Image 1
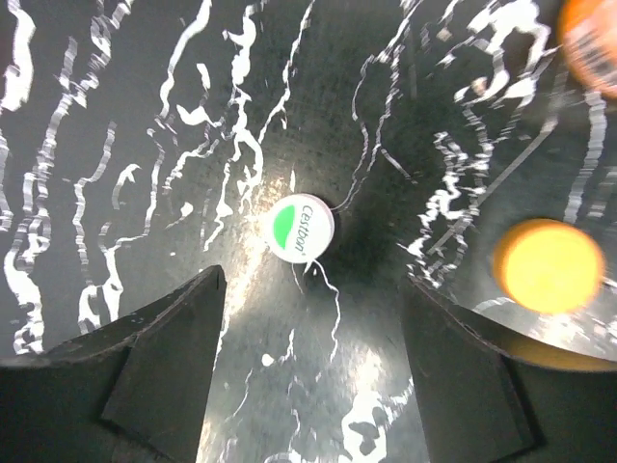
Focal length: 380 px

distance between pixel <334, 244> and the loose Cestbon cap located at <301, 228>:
20mm
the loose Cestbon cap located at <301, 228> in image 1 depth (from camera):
177mm
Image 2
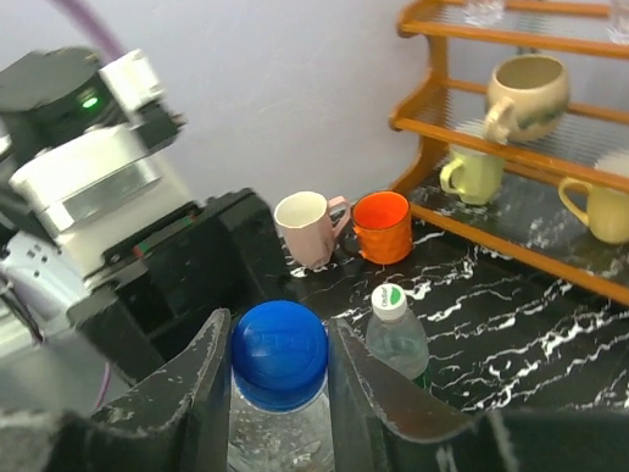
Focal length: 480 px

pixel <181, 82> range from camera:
713mm
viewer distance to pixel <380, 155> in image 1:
176mm
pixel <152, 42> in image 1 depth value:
191mm
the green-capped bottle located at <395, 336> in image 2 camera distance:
467mm
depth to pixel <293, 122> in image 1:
182mm
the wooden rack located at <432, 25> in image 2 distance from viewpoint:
672mm
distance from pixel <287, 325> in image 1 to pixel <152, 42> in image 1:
160mm
